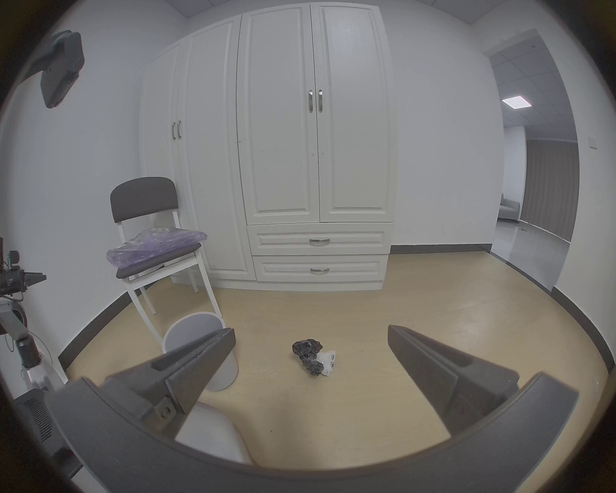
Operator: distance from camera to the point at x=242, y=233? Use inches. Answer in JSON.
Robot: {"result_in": 35.6}
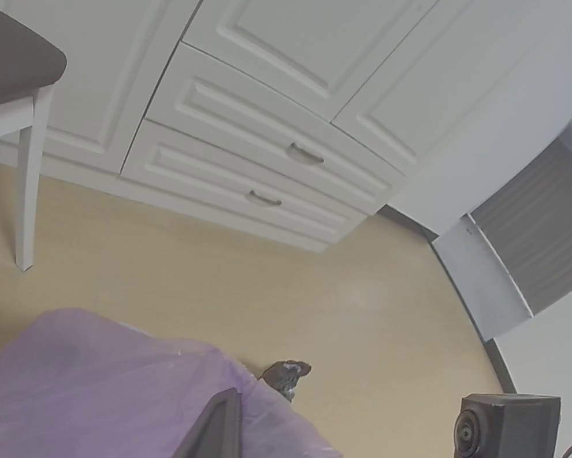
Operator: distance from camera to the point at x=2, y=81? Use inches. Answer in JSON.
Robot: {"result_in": 7.1}
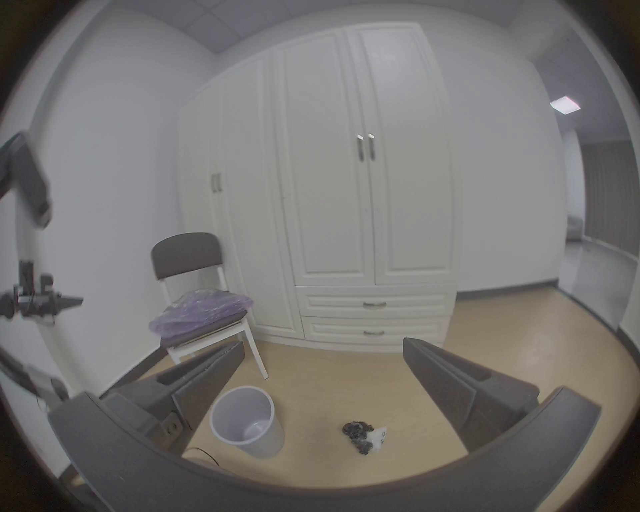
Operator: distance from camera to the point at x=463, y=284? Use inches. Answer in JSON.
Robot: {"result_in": 45.8}
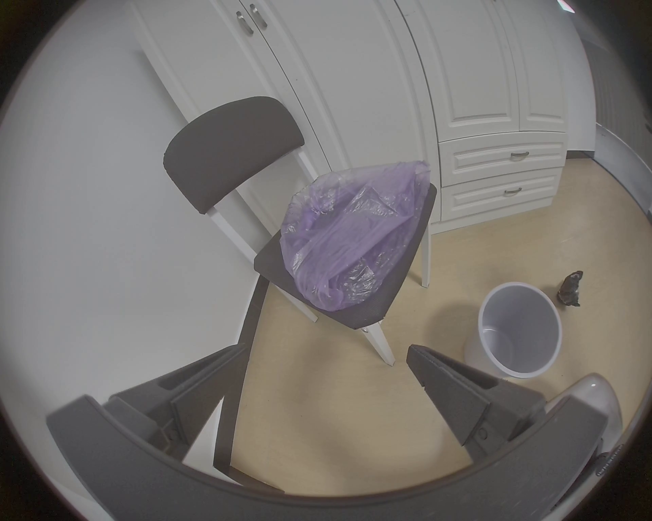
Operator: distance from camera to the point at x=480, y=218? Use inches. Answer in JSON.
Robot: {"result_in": 26.8}
